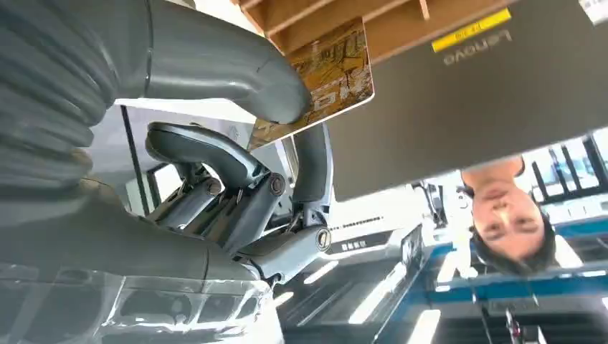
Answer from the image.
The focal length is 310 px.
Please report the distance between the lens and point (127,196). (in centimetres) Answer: Roughly 370.2 cm.
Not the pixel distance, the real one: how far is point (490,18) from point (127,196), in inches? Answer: Roughly 162.5 in.
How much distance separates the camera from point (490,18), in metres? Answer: Roughly 0.308 m.
